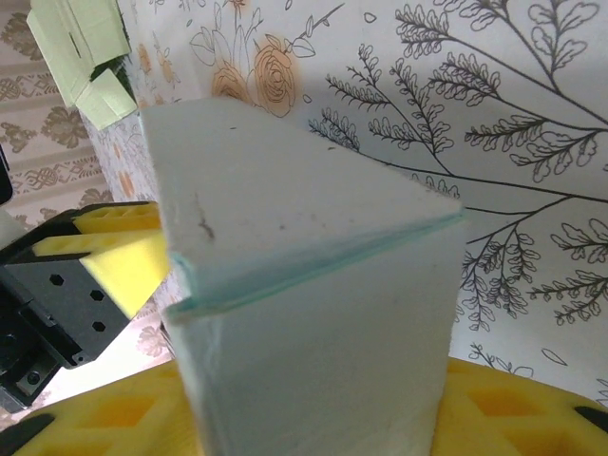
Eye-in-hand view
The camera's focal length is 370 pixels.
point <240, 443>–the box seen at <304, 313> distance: 0.023 m.
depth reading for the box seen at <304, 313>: 0.053 m.
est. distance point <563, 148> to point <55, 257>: 0.185 m.
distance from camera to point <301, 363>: 0.056 m.
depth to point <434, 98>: 0.092 m.
